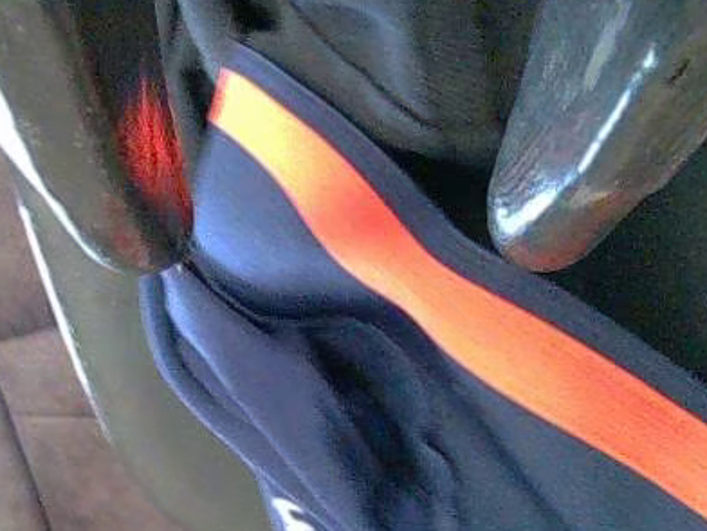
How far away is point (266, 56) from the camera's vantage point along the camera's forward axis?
131 millimetres

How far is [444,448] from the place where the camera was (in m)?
0.157

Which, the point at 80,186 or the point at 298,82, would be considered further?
the point at 298,82

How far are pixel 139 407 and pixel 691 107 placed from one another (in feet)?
1.176

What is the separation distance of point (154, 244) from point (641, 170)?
0.057 meters

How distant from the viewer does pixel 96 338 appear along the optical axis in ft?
1.258

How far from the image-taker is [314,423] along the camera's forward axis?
0.506 ft

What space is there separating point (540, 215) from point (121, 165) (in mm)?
49

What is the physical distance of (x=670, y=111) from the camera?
0.070 metres

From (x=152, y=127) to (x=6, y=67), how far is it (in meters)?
0.020

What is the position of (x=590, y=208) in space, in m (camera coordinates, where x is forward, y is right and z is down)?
(0.084, 0.027, -0.006)

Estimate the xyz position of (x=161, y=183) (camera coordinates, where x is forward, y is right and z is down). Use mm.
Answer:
(84, -23, -10)

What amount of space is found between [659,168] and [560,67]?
15 mm

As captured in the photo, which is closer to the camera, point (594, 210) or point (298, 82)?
point (594, 210)

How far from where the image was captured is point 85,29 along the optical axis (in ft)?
0.200

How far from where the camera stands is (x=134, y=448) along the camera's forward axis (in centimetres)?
38.9

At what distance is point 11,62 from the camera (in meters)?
0.060

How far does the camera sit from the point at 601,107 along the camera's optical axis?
7.3cm

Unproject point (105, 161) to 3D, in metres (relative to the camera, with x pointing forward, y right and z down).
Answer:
(0.070, -0.024, -0.010)
